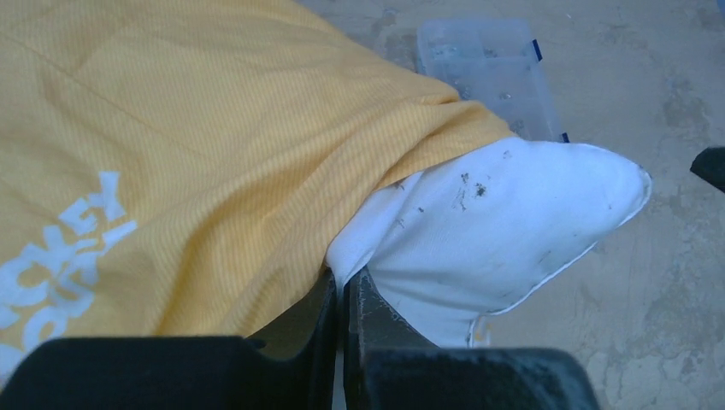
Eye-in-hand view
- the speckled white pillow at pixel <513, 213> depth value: 16.2 centimeters
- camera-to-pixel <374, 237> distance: 13.4 centimeters
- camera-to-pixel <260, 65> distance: 20.6 centimeters
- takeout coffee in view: 0
